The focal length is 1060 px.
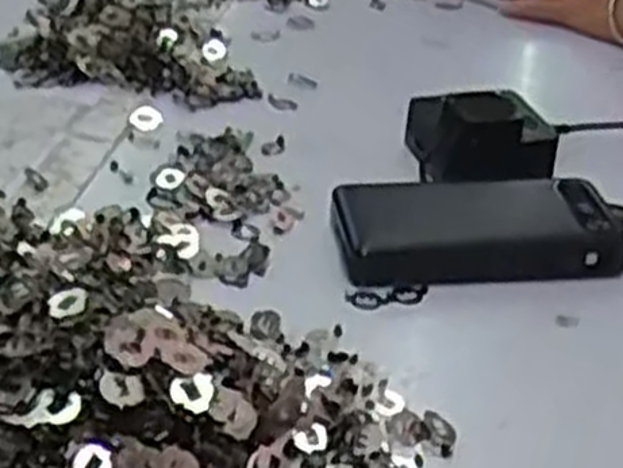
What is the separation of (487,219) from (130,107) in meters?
0.28

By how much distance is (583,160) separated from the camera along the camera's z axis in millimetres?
742

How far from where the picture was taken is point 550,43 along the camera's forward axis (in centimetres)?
86.1

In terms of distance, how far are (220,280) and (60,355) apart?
149 millimetres

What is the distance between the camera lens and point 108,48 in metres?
0.78

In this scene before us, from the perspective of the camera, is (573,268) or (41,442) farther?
(573,268)

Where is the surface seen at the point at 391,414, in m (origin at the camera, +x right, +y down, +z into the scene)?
(0.036, 0.082, 0.484)

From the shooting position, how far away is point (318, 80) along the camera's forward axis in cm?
77.9

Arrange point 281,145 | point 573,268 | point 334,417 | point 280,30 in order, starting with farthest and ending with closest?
point 280,30, point 281,145, point 573,268, point 334,417

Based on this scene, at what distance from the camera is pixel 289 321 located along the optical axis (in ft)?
1.75

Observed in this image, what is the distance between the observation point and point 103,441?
41.9 centimetres

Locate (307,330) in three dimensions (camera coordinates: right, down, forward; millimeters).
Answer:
(-2, 48, 532)

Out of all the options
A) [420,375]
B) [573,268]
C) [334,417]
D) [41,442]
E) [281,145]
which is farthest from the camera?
[281,145]

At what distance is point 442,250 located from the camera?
0.56 meters

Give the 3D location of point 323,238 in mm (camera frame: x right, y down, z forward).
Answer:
(7, 3, 600)

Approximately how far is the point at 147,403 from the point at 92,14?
46.6 cm

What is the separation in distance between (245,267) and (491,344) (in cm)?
13.5

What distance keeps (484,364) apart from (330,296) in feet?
0.28

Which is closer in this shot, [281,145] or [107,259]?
[107,259]

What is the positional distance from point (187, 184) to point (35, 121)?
13.8 centimetres

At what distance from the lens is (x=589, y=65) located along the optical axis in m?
0.85

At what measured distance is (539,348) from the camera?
0.54m

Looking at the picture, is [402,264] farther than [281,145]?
No
